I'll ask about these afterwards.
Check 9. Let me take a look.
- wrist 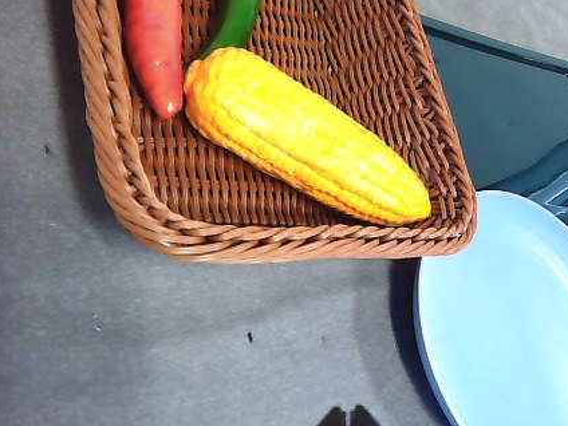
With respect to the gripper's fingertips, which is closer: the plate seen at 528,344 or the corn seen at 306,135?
corn
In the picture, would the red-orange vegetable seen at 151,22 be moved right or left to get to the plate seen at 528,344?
right
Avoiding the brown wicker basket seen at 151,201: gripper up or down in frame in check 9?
down
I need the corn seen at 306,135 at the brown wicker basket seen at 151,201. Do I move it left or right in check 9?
left
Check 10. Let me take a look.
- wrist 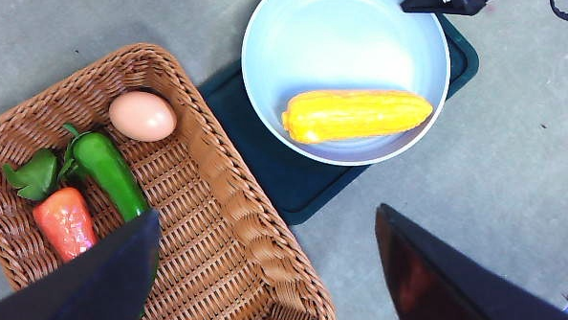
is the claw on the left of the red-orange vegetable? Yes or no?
no
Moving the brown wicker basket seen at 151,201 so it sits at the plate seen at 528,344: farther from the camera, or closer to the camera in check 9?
farther
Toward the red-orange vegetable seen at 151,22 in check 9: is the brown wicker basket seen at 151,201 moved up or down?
up
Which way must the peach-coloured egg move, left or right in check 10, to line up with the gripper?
right
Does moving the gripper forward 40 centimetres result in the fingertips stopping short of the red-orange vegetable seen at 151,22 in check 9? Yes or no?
no
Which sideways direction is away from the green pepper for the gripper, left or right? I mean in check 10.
right
